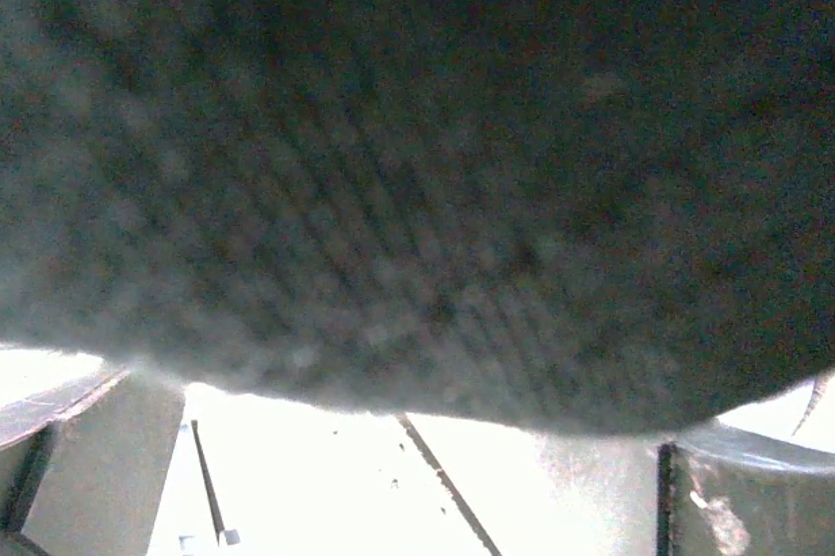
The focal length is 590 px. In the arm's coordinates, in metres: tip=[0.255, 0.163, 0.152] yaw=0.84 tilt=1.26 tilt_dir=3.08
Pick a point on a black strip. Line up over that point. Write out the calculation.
Black strip: pixel (422, 447)
Going straight down, the gripper lands at: (697, 310)
Error right in the picture ≈ -0.202 m
Error up in the picture ≈ -0.114 m
Picture right, in the arm's axes = (cos(yaw), sin(yaw)) = (cos(0.84), sin(0.84)) = (0.667, 0.745)
Picture up, in the arm's axes = (-sin(yaw), cos(yaw)) = (-0.745, 0.667)
Move = error right × picture right + error up × picture up = -0.202 × (0.667, 0.745) + (-0.114) × (-0.745, 0.667) = (-0.050, -0.227) m
Target = tip + move = (0.255, 0.163) + (-0.050, -0.227) = (0.205, -0.064) m
Length of the move = √((-0.050)² + (-0.227)²) = 0.232 m
Lined up before moving (within 0.02 m)? 0.232 ≥ 0.02, so no
